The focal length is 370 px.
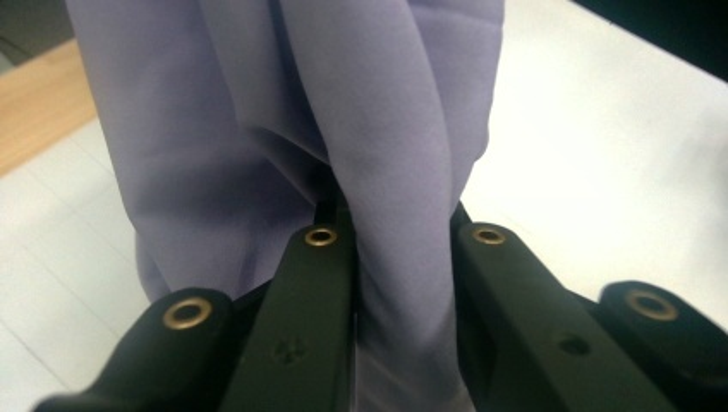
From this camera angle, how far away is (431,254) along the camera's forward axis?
0.072 meters

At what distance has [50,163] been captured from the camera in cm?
23.5

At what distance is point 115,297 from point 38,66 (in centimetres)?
21.3

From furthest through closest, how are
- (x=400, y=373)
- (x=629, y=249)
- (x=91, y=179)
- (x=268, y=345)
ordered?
1. (x=629, y=249)
2. (x=91, y=179)
3. (x=400, y=373)
4. (x=268, y=345)

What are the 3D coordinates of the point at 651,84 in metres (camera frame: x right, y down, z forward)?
(0.265, -0.111, 0.338)

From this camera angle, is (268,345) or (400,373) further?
(400,373)

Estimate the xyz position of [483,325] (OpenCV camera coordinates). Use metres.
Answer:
(0.022, 0.021, 0.066)

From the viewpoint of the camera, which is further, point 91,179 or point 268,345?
point 91,179

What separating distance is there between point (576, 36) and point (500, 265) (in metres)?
0.380

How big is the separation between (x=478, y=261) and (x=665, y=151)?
0.333m

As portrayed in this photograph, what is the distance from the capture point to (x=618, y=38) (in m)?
0.361

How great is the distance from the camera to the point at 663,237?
270 mm

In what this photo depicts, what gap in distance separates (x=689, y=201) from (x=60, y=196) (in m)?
0.445

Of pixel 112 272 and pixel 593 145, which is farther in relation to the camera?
pixel 593 145

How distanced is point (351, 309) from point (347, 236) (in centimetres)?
1.9

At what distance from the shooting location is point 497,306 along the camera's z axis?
6.1cm

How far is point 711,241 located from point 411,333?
0.321 m

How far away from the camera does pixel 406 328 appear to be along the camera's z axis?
0.074 m

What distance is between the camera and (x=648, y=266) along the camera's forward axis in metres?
0.258

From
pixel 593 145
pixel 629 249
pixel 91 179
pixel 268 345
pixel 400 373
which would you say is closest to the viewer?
pixel 268 345

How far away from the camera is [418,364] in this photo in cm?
7.6

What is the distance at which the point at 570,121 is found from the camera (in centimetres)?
30.9

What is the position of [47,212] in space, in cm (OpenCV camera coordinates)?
(-18.9, 0.4, 22.1)
